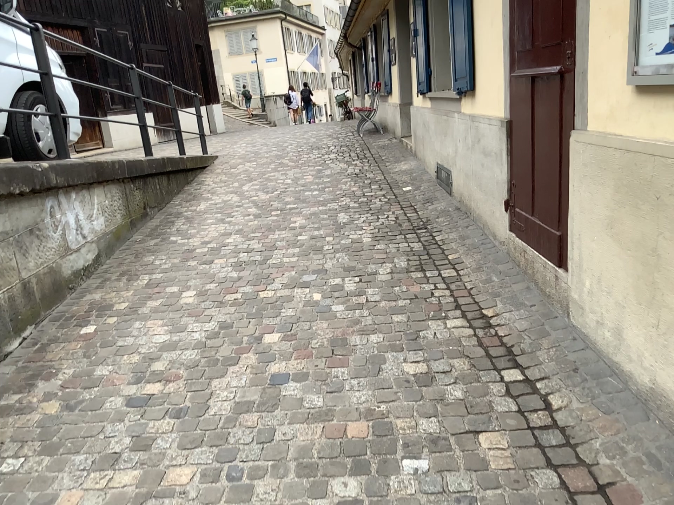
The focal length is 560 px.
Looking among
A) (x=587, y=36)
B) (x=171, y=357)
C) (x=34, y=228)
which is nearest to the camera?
(x=587, y=36)

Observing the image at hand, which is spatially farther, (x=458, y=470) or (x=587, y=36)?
(x=587, y=36)

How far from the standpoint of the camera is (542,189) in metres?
2.85

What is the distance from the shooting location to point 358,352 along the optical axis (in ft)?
9.25

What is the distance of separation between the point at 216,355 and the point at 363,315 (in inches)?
33.7

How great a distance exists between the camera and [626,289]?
6.98 ft

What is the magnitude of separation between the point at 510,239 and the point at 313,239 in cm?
170

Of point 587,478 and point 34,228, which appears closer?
point 587,478

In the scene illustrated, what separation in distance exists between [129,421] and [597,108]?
2349 mm

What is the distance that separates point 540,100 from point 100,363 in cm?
265

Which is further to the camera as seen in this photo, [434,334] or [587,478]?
[434,334]

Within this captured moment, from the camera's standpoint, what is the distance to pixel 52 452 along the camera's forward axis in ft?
7.46

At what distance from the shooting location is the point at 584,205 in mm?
2410

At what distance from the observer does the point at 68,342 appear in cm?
327

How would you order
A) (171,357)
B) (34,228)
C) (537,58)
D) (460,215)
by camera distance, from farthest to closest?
(460,215), (34,228), (171,357), (537,58)

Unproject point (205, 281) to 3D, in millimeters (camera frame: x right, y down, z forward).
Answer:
(-891, 203, 3957)

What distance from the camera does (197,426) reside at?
2.36 meters

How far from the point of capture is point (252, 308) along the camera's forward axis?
3.46m

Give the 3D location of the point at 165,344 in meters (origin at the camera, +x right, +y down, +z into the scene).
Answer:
(-0.92, 0.51, 3.10)

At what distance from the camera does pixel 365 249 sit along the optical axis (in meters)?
4.25

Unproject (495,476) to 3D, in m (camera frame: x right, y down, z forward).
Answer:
(0.56, 0.77, 1.91)

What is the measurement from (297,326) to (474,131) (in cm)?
198

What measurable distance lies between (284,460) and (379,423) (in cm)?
41
